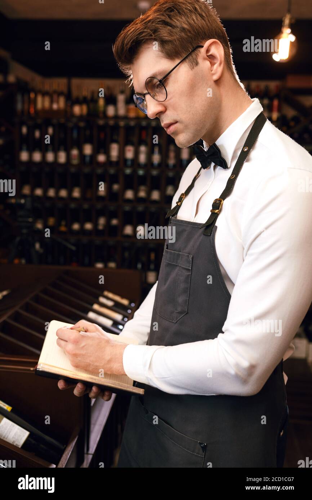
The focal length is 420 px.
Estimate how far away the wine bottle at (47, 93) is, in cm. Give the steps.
Edges: (48, 79), (47, 111)
Actual size ≈ 38.4 cm
Apparent size = sqrt((48 - 47)^2 + (111 - 79)^2) = 32 px
Depth = focal length * actual size / apparent size = 420 * 38.4 / 32 = 504.0 cm
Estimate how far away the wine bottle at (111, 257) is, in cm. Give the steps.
Edges: (112, 243), (111, 268)
Actual size ≈ 30.5 cm
Apparent size = sqrt((112 - 111)^2 + (268 - 243)^2) = 25 px
Depth = focal length * actual size / apparent size = 420 * 30.5 / 25 = 512.4 cm
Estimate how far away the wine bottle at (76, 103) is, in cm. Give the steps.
Edges: (72, 90), (78, 116)
Actual size ≈ 31.8 cm
Apparent size = sqrt((78 - 72)^2 + (116 - 90)^2) = 27 px
Depth = focal length * actual size / apparent size = 420 * 31.8 / 27 = 494.7 cm
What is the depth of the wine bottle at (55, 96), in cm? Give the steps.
Edges: (56, 83), (56, 110)
Actual size ≈ 32.3 cm
Apparent size = 110 - 83 = 27 px
Depth = focal length * actual size / apparent size = 420 * 32.3 / 27 = 502.4 cm
